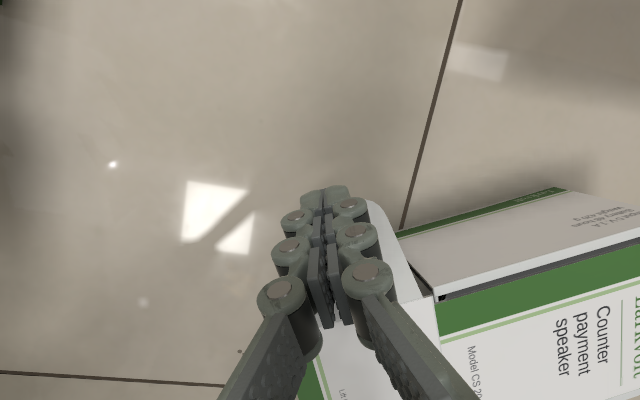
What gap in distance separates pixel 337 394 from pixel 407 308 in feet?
0.21

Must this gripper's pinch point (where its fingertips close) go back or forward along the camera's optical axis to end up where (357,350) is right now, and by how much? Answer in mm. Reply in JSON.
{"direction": "forward", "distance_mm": 23}

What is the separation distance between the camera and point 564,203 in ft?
0.75

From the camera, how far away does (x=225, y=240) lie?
239 millimetres

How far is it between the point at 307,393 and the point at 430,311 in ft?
0.27

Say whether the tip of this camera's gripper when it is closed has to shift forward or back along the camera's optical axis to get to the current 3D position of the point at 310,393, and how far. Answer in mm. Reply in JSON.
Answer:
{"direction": "forward", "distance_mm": 27}

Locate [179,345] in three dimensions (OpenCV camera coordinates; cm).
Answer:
(-11.5, 11.9, 25.5)

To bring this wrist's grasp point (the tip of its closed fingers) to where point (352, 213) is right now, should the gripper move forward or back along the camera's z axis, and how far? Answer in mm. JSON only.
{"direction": "back", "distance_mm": 22}

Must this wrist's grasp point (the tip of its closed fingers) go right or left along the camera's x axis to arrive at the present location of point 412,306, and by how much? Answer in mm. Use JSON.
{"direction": "right", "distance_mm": 46}

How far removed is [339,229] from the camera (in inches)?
4.63

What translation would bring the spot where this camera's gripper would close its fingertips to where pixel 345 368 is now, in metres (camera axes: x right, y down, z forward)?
(0.010, 0.084, 0.025)

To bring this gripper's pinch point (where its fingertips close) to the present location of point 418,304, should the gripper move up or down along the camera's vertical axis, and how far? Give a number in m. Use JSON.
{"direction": "down", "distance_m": 0.047}

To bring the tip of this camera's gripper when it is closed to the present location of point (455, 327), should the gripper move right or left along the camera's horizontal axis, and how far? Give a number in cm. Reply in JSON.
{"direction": "right", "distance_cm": 7.3}

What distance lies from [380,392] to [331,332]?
0.05 m

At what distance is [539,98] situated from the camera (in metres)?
0.24

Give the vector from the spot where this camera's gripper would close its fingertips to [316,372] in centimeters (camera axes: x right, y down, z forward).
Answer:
(-0.6, 8.6, 2.4)

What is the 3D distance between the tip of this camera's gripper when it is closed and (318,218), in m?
0.02

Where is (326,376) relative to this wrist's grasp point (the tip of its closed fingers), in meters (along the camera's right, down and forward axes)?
(0.000, 0.089, 0.025)

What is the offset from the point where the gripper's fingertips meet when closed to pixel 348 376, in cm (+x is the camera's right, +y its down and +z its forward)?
(1.2, 9.0, 2.7)

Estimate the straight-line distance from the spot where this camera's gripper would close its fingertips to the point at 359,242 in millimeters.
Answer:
45
